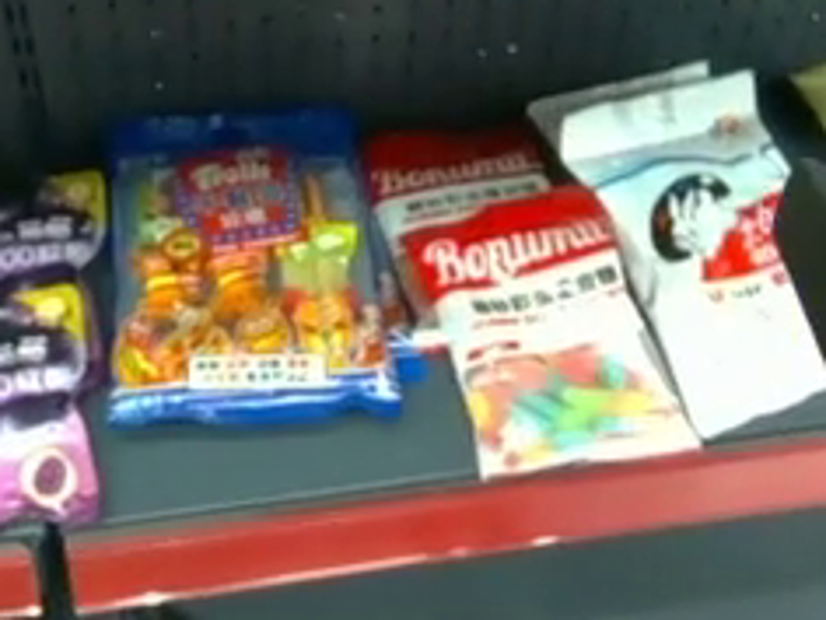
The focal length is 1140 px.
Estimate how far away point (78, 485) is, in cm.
60.3
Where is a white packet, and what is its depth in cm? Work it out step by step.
Pixel: (666, 152)
Endpoints: (645, 92), (772, 411)
Span in the image = sqrt((772 - 645)^2 + (411 - 92)^2) = 343 px
True span ≈ 21.1 cm
Distance from the camera = focal length * true span / span in the image = 1140 * 21.1 / 343 = 70.1 cm
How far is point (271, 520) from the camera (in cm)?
60.4
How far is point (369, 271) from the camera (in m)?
0.677
